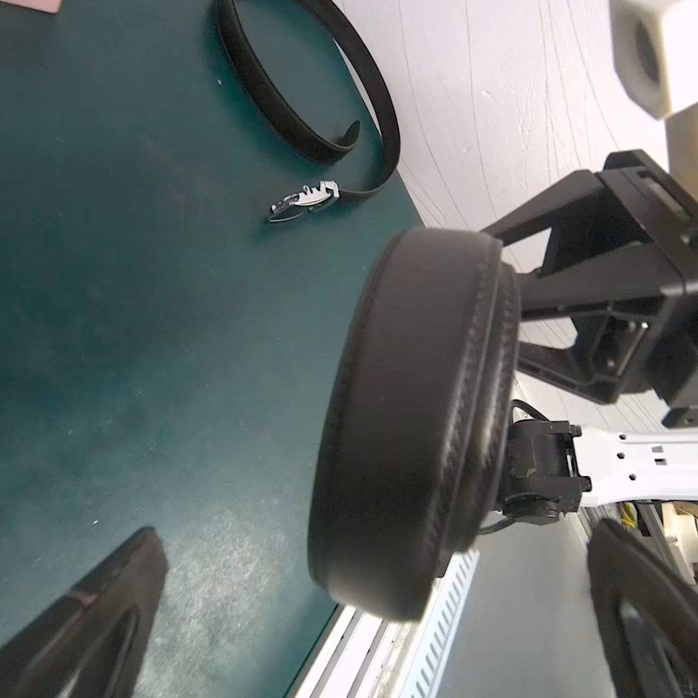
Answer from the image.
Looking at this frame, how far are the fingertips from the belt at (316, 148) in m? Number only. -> 0.437
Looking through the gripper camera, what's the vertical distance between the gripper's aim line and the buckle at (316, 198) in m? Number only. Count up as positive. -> 0.015
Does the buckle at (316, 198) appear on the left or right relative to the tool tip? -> left
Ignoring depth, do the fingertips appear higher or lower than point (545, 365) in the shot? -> Lower
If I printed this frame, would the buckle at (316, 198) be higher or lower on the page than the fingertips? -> Higher
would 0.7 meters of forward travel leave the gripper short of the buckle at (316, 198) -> No
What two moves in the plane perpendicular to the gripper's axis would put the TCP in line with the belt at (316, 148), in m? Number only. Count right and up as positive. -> [-0.051, 0.053]
